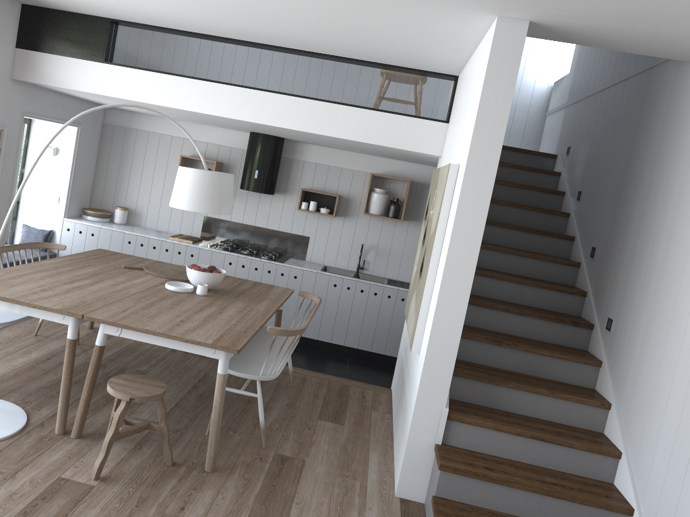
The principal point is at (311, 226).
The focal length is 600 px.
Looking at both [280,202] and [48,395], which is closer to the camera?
[48,395]

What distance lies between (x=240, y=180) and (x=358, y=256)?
1.71 metres

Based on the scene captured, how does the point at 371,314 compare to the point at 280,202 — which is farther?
the point at 280,202

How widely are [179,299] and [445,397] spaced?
1936 mm

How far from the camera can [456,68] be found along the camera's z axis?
4.79 m

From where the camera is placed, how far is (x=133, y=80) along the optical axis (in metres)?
5.42

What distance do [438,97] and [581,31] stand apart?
1.90m

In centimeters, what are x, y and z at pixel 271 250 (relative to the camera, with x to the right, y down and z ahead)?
(-47, 30, 730)

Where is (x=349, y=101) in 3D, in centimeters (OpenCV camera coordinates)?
(34, -111, 527)

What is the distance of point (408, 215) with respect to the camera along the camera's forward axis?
23.2 feet

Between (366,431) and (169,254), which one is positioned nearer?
(366,431)

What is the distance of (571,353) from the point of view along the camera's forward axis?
396 centimetres

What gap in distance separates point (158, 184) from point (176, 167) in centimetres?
32

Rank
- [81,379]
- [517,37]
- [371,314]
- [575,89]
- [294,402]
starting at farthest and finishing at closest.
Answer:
[371,314], [575,89], [294,402], [81,379], [517,37]

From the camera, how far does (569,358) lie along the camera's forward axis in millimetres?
3920

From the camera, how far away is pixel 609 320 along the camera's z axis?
13.0 ft

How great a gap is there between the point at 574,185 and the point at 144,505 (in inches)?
169

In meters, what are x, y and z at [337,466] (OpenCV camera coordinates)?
(0.18, 1.53, 3.79)

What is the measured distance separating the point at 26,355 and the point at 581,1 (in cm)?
445

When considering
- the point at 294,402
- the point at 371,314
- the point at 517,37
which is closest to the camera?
the point at 517,37

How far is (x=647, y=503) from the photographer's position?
305 centimetres

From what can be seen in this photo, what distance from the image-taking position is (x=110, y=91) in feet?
17.9

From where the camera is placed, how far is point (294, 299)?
265 inches
